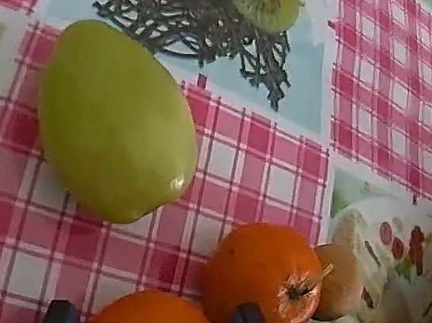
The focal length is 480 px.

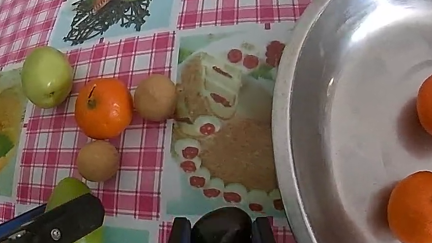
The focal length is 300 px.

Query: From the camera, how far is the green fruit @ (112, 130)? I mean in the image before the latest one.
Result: 4.4 inches
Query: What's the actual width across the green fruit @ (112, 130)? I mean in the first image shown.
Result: 1.5 inches
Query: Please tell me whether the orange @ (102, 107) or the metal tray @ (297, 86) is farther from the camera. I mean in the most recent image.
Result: the orange
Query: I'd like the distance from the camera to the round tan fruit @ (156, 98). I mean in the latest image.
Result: 6.4 inches
